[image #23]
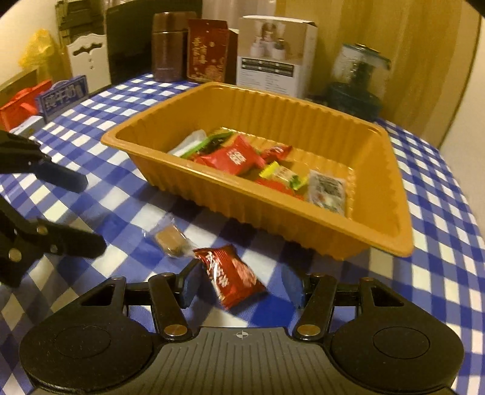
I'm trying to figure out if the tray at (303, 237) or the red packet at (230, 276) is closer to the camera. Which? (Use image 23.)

The red packet

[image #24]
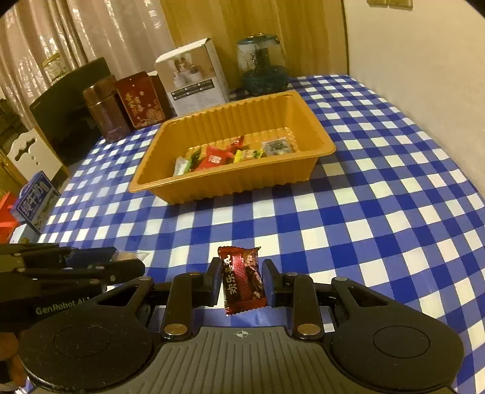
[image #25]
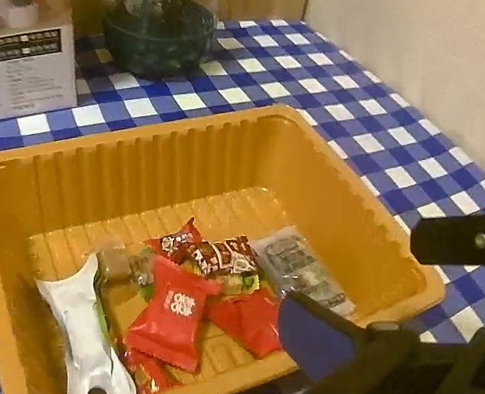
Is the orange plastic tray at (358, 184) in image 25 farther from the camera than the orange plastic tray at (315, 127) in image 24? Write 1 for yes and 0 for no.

1

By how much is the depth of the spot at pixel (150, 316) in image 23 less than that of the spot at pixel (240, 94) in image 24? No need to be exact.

46cm

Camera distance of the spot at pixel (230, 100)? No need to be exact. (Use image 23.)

Around 31cm

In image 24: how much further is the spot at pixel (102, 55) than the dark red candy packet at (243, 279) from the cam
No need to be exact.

Around 93cm

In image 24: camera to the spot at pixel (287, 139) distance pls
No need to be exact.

Around 38cm

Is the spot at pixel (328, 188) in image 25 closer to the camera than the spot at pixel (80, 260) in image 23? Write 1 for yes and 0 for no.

0

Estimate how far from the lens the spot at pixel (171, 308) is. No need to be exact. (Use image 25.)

Around 31cm

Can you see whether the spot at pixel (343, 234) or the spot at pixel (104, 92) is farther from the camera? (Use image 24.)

The spot at pixel (104, 92)

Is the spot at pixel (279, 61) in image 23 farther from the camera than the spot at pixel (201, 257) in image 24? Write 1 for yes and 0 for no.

1

